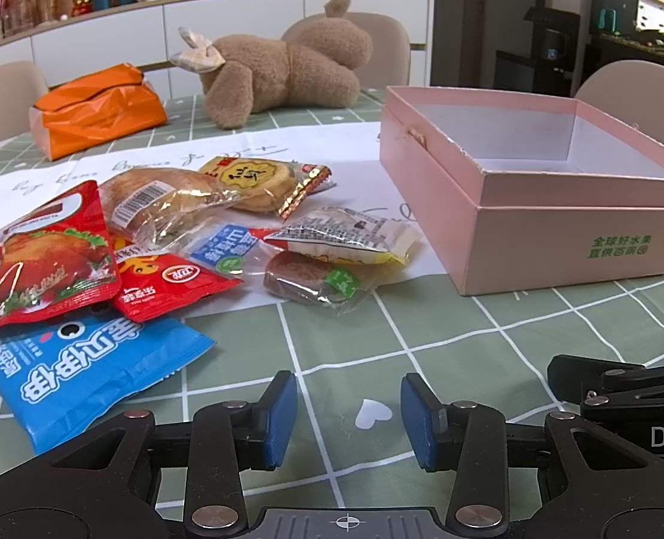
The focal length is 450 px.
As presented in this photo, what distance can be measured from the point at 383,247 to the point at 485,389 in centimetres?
8.3

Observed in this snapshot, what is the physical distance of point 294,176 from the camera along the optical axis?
28.5cm

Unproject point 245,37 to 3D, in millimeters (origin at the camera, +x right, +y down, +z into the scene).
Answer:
(-107, -287, 493)

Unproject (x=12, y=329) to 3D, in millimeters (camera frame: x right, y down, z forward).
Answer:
(-151, 27, 170)

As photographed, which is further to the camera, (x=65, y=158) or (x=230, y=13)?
(x=230, y=13)

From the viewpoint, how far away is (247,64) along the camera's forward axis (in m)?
0.469

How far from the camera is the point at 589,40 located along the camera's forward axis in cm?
175.4

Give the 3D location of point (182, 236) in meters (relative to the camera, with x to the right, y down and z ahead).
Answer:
(-0.086, -0.020, 0.249)

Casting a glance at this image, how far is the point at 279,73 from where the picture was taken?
1.617 ft

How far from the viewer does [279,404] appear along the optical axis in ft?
0.360

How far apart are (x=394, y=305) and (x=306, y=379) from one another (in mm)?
63

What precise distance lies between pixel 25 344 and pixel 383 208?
232mm

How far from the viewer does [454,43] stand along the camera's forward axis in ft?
9.263

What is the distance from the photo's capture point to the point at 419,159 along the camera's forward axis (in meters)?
0.267

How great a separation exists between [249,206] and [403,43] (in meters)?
0.745

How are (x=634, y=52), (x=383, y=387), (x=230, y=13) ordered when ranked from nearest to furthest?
(x=383, y=387) → (x=230, y=13) → (x=634, y=52)

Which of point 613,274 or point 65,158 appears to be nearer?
point 613,274

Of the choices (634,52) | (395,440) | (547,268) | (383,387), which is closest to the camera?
(395,440)

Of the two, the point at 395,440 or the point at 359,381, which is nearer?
the point at 395,440

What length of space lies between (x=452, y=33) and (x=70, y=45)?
260.4 centimetres

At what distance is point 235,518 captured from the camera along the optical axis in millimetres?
60

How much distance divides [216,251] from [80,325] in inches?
3.32

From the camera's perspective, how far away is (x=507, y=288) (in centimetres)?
22.3
